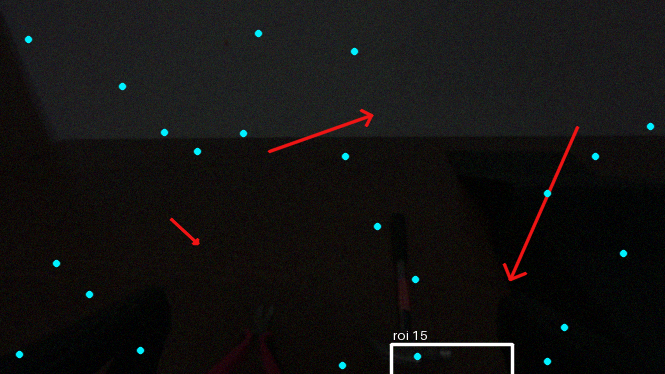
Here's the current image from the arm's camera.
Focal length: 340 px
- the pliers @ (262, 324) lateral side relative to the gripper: left
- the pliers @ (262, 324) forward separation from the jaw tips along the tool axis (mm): 125
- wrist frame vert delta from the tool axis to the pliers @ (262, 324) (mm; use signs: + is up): -147
